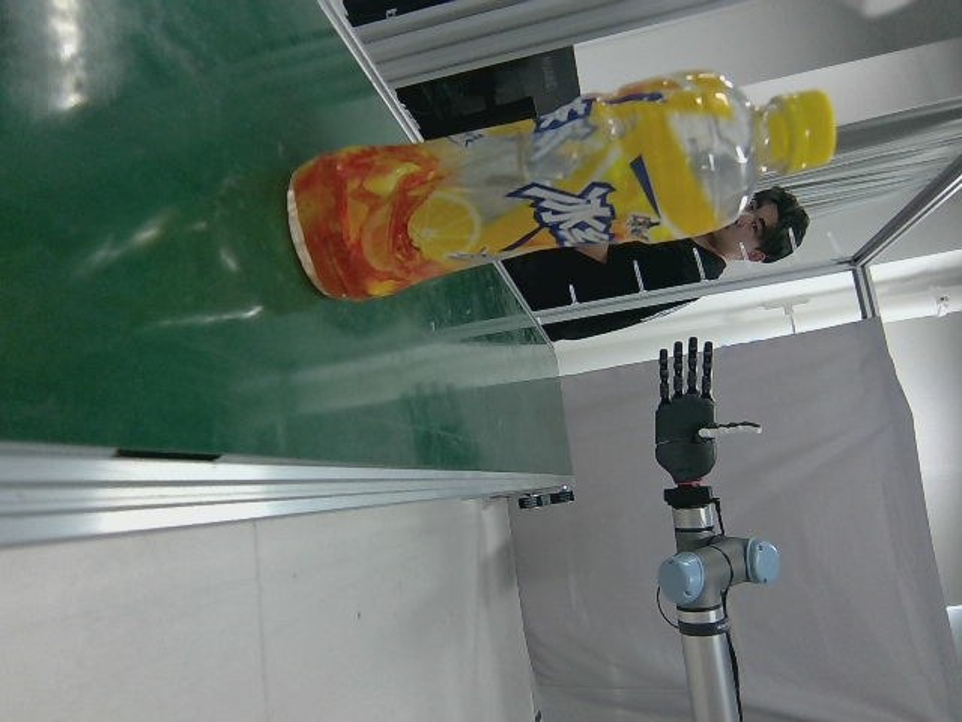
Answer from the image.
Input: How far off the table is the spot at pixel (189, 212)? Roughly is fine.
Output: 0 cm
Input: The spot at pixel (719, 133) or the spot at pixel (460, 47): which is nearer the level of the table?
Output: The spot at pixel (460, 47)
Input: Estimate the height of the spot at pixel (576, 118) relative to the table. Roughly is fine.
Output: 12 cm
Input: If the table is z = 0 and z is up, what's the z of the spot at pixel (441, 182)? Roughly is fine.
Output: 7 cm
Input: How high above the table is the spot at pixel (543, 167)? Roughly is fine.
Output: 11 cm
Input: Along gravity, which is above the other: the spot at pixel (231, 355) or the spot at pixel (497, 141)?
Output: The spot at pixel (497, 141)
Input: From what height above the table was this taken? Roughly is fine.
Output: 12 cm
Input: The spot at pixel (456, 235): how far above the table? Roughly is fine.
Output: 7 cm
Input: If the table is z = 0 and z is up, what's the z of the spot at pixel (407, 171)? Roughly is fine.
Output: 5 cm
